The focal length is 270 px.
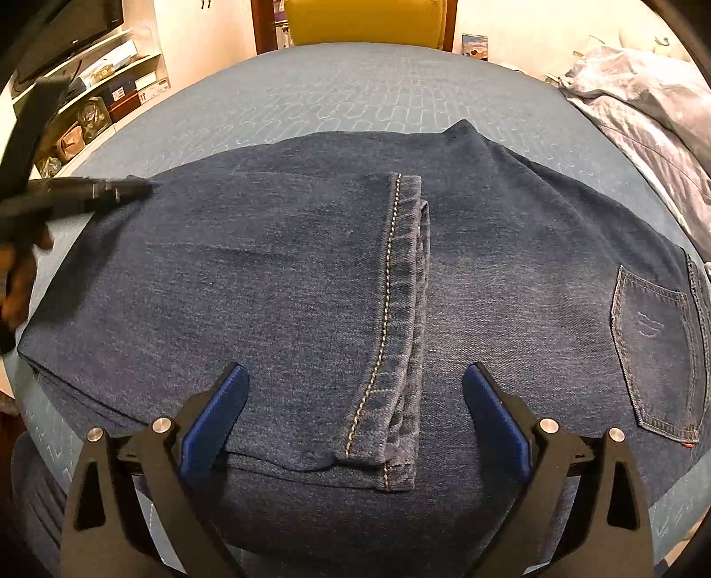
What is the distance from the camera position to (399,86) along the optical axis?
32.9 cm

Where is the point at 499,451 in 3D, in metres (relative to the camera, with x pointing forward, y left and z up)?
(0.068, -0.046, -0.051)

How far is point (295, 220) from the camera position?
14.3cm

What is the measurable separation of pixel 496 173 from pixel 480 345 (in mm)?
134

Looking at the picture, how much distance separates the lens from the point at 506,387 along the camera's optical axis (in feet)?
0.302

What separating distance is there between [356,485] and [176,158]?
0.313 meters

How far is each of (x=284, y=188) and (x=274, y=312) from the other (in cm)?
9.0

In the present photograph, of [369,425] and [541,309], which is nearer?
[369,425]

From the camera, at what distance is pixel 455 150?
18.4 cm

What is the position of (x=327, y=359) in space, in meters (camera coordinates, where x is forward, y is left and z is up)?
(0.101, 0.011, -0.025)

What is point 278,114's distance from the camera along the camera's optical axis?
253 millimetres

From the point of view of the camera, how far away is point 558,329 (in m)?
0.104

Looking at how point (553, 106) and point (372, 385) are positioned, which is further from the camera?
point (553, 106)

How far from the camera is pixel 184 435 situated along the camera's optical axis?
0.199 feet

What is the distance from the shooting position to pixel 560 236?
135mm

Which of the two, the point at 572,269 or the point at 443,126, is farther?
the point at 443,126

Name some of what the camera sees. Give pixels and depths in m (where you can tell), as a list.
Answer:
- blue quilted bed (355, 98): 0.284 m
- yellow chair (365, 22)
- grey-lilac duvet (644, 102)
- back pocket (653, 347)
